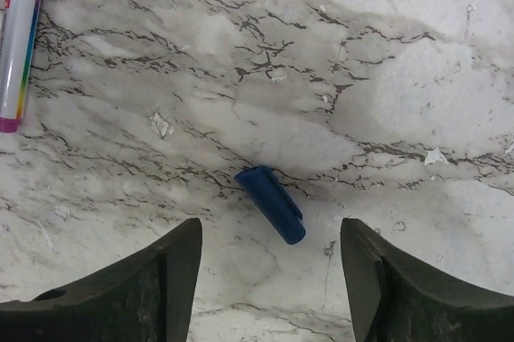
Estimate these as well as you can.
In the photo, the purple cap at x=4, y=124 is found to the left of the gripper.
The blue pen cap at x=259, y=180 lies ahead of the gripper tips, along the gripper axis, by 2 cm.
